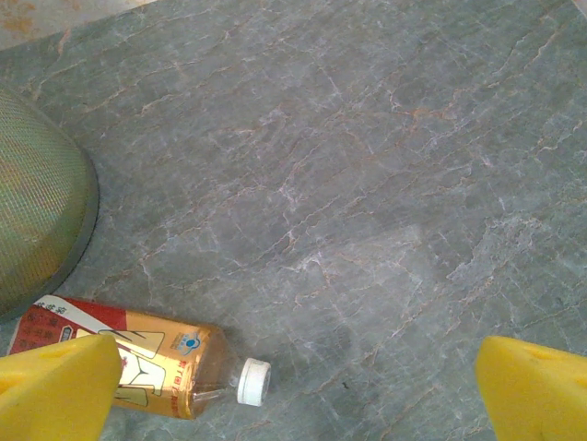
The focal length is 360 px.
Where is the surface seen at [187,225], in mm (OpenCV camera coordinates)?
(-100, 5, 340)

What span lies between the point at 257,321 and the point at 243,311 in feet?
0.049

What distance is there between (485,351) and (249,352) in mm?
237

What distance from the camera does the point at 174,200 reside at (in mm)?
350

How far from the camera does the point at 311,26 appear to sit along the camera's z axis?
402 millimetres

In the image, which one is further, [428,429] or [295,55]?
[295,55]

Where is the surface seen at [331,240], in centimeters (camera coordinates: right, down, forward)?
(3.4, 1.8, 32.2)

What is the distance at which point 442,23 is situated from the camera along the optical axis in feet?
1.262

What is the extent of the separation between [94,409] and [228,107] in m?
0.337

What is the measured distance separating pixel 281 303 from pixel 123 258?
155 mm

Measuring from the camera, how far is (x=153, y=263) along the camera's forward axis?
13.08 inches

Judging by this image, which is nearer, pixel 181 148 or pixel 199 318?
pixel 199 318

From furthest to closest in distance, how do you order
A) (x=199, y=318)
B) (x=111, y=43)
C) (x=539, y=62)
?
1. (x=111, y=43)
2. (x=539, y=62)
3. (x=199, y=318)

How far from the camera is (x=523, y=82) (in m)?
0.352

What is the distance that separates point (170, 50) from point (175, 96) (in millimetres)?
66

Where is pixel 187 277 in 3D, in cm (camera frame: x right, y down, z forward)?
(-9.5, 5.1, 32.5)

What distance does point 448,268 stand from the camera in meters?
0.303

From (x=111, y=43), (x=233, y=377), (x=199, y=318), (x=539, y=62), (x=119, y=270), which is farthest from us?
(x=111, y=43)

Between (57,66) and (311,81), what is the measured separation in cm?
30.3

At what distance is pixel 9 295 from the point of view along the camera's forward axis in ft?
0.977

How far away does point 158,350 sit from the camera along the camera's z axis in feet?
0.805

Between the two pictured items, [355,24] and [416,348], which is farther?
[355,24]

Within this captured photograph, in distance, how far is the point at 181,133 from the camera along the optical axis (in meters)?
0.374
